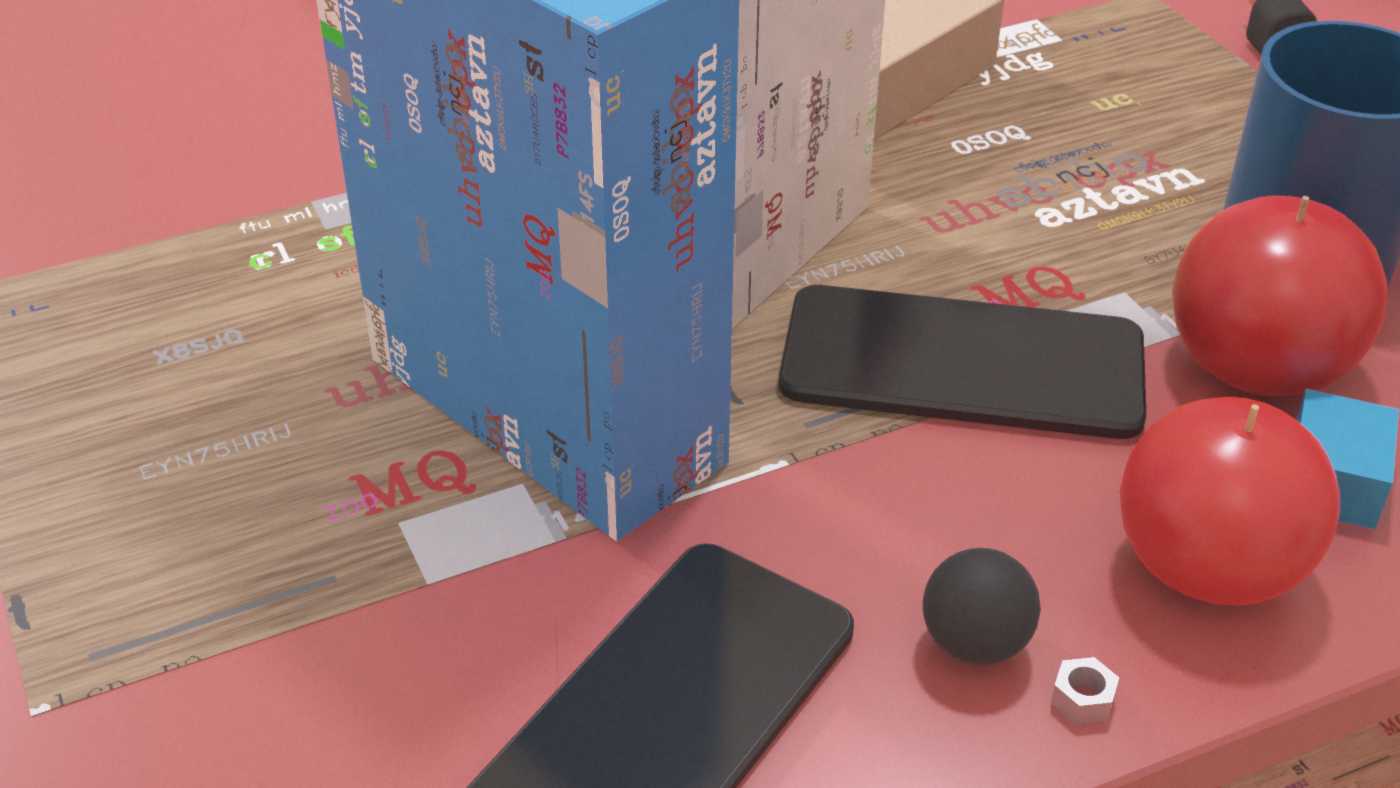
Euclidean the block at pixel x=1355, y=450–the nut at pixel x=1088, y=678 - 0.146 m.
the spot at pixel x=882, y=110 camera distance - 0.836 m.
the phone at pixel x=966, y=361 vs the ball at pixel x=981, y=606 nearer camera - The ball.
Distance (the spot at pixel x=1216, y=178, the ball at pixel x=981, y=606) - 0.336 m.
